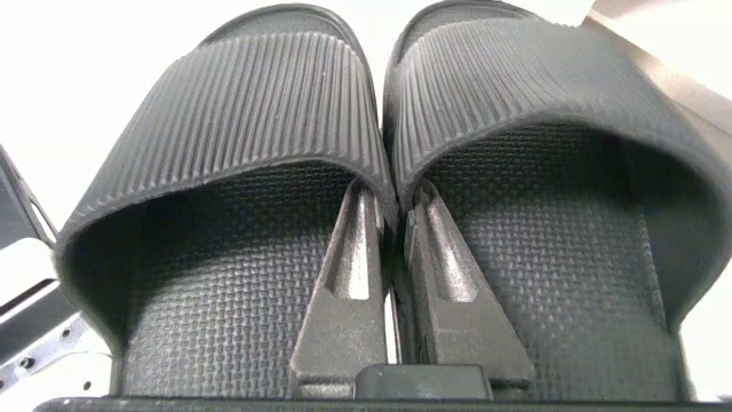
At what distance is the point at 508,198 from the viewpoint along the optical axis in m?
0.124

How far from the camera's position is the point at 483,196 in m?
0.123
